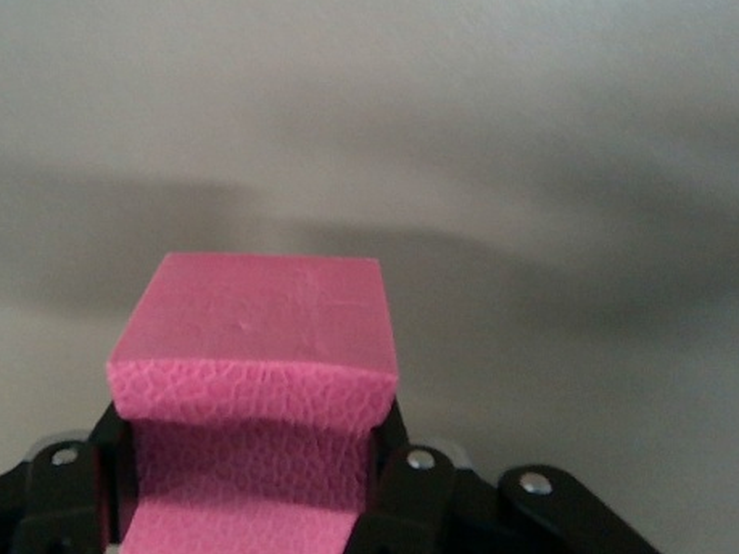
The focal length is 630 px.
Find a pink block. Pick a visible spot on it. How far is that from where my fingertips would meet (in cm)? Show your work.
Where the fingertips would meet: pixel (258, 423), depth: about 16.4 cm
Pink block: pixel (251, 366), depth: about 12.6 cm
Ahead = object depth - fingertip depth = 12.6 - 16.4 = -3.8 cm
Right of the fingertips: about 0.1 cm
Down from the fingertips: about -2.6 cm
Total distance = sqrt(ahead^2 + right^2 + down^2) = sqrt((-3.8)^2 + 0.1^2 + (-2.6)^2) = 4.6 cm
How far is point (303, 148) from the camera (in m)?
0.250
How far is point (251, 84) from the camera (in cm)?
24.2
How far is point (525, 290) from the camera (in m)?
0.271
